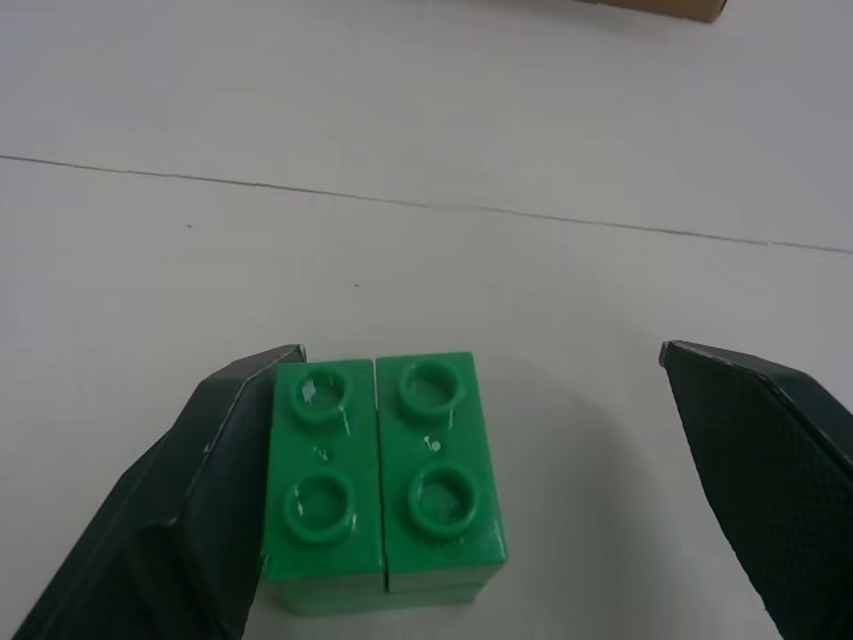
1. How long is the green cube at [443, 523] in reality?
approximately 1.4 inches
2. Can I get the width of the green cube at [443, 523]?
approximately 0.7 inches
3. distance from camera to the green cube at [443, 523]?
approximately 2.9 inches
